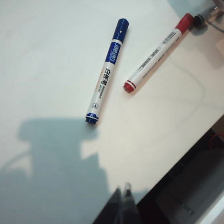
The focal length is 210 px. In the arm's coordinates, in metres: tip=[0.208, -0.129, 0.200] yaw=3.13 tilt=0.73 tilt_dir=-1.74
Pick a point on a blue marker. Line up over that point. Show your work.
Blue marker: at (107, 72)
Where the gripper would land: (115, 171)
Gap right in the picture ~ -0.017 m
Gap up in the picture ~ 0.123 m
Picture right, in the arm's axes = (cos(yaw), sin(yaw)) = (cos(3.13), sin(3.13)) = (-1.000, 0.012)
Picture up, in the arm's axes = (-sin(yaw), cos(yaw)) = (-0.012, -1.000)
Move = gap right * picture right + gap up * picture up = -0.017 * (-1.000, 0.012) + 0.123 * (-0.012, -1.000) = (0.016, -0.123) m
Goal = tip + move = (0.208, -0.129) + (0.016, -0.123) = (0.224, -0.252) m
Length of the move = sqrt(0.016**2 + (-0.123)**2) = 0.124 m
Lined up already (within 0.02 m)? 0.124 >= 0.02, so no
